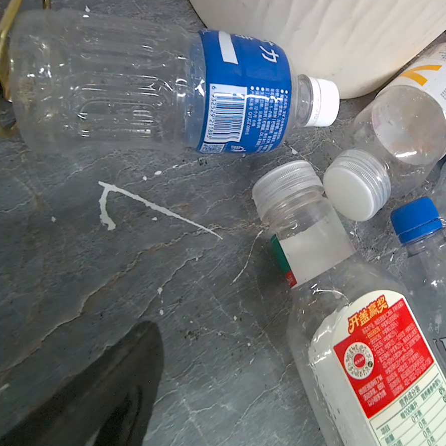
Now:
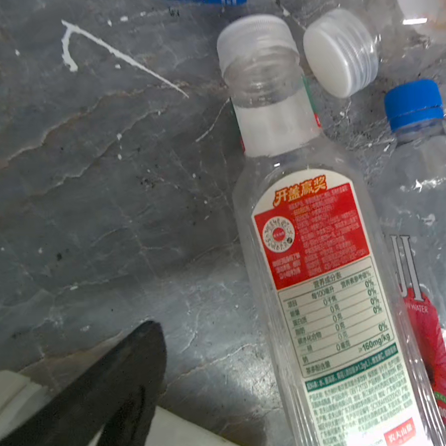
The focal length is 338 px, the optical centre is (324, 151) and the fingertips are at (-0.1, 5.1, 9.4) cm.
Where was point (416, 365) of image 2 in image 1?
out of view
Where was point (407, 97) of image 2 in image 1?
[412, 214]
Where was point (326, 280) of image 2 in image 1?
[409, 396]
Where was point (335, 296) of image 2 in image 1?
[419, 411]
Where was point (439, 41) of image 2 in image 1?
[426, 168]
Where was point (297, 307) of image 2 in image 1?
[391, 432]
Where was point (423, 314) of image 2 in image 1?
out of view
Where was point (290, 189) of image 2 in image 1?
[360, 314]
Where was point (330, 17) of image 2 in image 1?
[347, 157]
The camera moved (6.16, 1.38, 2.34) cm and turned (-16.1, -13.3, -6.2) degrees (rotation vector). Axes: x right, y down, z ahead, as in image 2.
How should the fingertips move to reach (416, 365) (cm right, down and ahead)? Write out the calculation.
Match in image 1: out of view, so can't triangulate
Depth by eye ≈ 13.6 cm
Right of the camera ≈ 3.7 cm
Down from the camera ≈ 8.1 cm
Offset = (right, down, depth) − fingertips = (3.7, 8.1, 13.6) − (-0.1, 5.1, 9.4) = (3.8, 3.0, 4.2) cm
Is that point where the fingertips would close? no
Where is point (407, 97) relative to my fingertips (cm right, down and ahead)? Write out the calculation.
Match in image 1: (412, 214)
Lens distortion: small
Corrected for the turn = (412, 214) rotated by (16.1, 13.3, 6.2) degrees = (498, 134)
Shift in x = 498 − 407 = 91 px
Pixels from centre = 498 − 324 = 174 px
Depth = (focal length × move right − pixels from centre × move ahead) ÷ shift = (338 × 6.16 − 174 × 2.34) ÷ 91 = (2082.08 − 407.16) ÷ 91 = 1674.92 ÷ 91 = 18.4 cm
Right of the camera ≈ 4.5 cm
Down from the camera ≈ -2.7 cm
Offset = (right, down, depth) − fingertips = (4.5, -2.7, 18.4) − (-0.1, 5.1, 9.4) = (4.6, -7.8, 9.0) cm
Is that point where the fingertips would close? no
